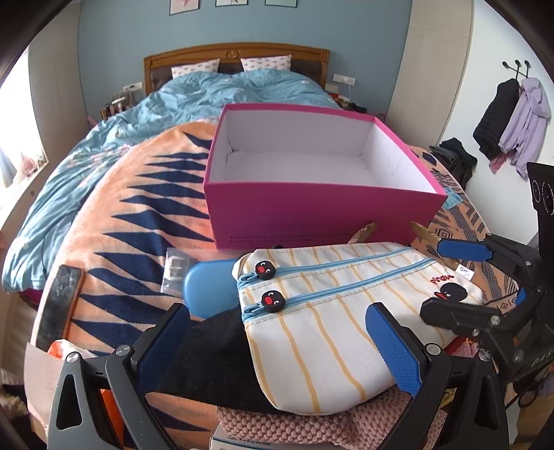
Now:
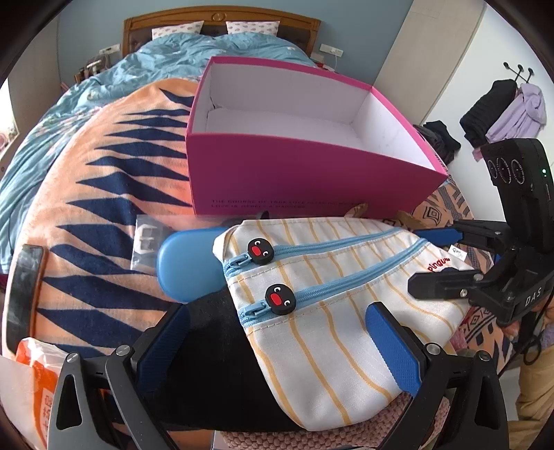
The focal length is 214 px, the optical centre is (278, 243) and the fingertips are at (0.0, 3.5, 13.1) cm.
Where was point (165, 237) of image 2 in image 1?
[191, 266]
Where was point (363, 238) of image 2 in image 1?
[366, 258]
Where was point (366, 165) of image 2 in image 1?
[369, 197]
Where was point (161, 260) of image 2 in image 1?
[187, 284]
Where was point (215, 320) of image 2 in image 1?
[225, 325]
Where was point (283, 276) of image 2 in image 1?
[281, 287]
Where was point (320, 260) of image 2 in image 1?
[317, 275]
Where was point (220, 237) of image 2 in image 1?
[237, 263]
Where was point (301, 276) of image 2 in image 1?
[295, 287]
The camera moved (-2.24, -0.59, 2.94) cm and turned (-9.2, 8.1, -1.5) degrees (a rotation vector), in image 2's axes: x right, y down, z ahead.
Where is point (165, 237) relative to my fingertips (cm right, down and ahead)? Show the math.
In image 1: (191, 266)
Lens distortion: too large to triangulate
Depth by eye ≈ 18.6 cm
Right of the camera ≈ -10.9 cm
Down from the camera ≈ -0.6 cm
Offset = (right, down, depth) - fingertips = (-10.9, -0.6, 18.6) - (0.0, 3.5, 13.1) = (-10.9, -4.1, 5.5) cm
Would closing now pinch that exact spot? no
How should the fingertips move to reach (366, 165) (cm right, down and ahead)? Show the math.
In image 1: (369, 197)
Lens distortion: too large to triangulate
Depth by eye ≈ 17.5 cm
Right of the camera ≈ 8.1 cm
Down from the camera ≈ -7.2 cm
Offset = (right, down, depth) - fingertips = (8.1, -7.2, 17.5) - (0.0, 3.5, 13.1) = (8.1, -10.7, 4.4) cm
Would closing now pinch that exact spot? no
